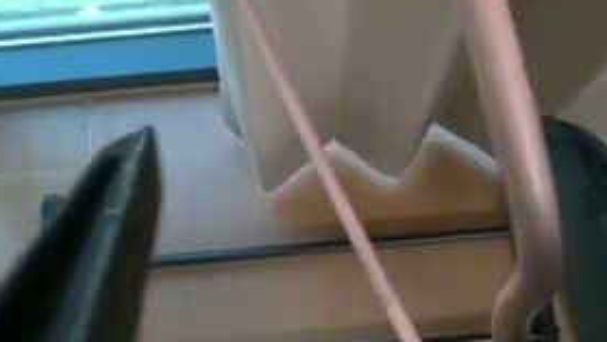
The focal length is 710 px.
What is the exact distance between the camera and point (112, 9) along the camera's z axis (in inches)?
46.41

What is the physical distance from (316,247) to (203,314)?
0.680 ft

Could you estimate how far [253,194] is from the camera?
3.840 feet

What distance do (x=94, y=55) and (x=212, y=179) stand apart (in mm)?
291

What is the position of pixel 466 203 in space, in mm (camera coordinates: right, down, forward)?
(266, 53, 1160)

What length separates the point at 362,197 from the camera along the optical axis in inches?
45.78

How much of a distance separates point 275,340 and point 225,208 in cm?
23.0

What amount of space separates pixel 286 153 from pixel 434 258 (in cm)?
30.9

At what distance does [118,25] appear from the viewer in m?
1.196

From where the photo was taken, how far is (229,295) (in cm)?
111.8

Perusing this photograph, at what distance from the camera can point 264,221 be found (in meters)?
1.154

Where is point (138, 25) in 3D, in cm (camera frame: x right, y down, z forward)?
(-28.1, -24.8, 119.9)

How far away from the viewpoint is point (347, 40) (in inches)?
32.51

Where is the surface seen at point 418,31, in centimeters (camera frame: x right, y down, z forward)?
(11.9, -14.5, 73.8)

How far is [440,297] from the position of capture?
1115mm

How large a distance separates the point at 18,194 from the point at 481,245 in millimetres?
772

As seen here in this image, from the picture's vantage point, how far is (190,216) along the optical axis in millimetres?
1160

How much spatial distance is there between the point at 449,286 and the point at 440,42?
502mm
